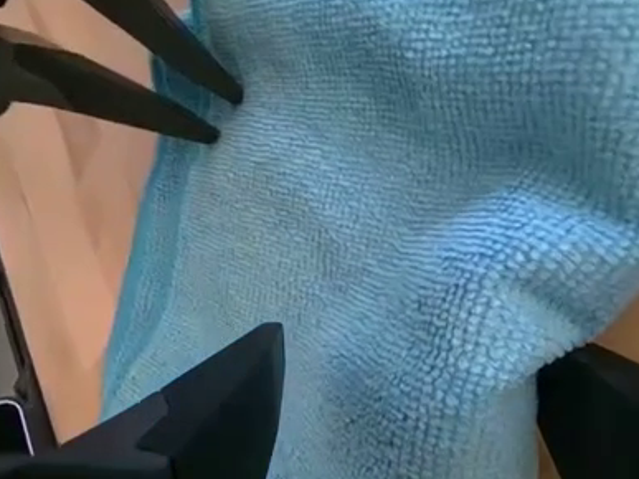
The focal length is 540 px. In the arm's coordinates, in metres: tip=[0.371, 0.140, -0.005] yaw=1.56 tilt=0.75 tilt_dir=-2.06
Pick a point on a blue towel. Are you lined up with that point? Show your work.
Blue towel: at (471, 165)
Where the gripper would land if it went straight down: (410, 344)
Error right in the image ≈ 0.016 m
Error up in the image ≈ 0.034 m
Image right, in the arm's axes = (cos(yaw), sin(yaw)) = (cos(1.56), sin(1.56)) = (0.011, 1.000)
Image up, in the arm's axes = (-sin(yaw), cos(yaw)) = (-1.000, 0.011)
Move = error right * image right + error up * image up = 0.016 * (0.011, 1.000) + 0.034 * (-1.000, 0.011) = (-0.034, 0.016) m
Target = tip + move = (0.371, 0.140) + (-0.034, 0.016) = (0.337, 0.156) m
Distance to move = sqrt((-0.034)^2 + 0.016^2) = 0.038 m
Lined up (within 0.02 m)? 0.038 >= 0.02, so no
